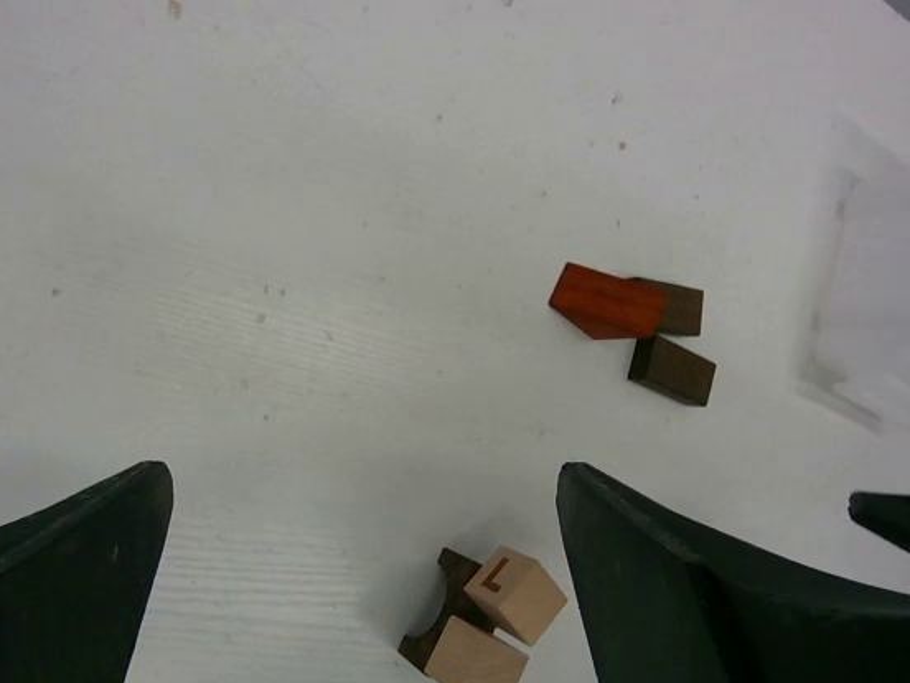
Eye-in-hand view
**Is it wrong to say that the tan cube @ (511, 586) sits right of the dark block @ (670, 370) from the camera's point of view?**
Yes.

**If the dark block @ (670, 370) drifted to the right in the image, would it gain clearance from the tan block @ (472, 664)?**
Yes.

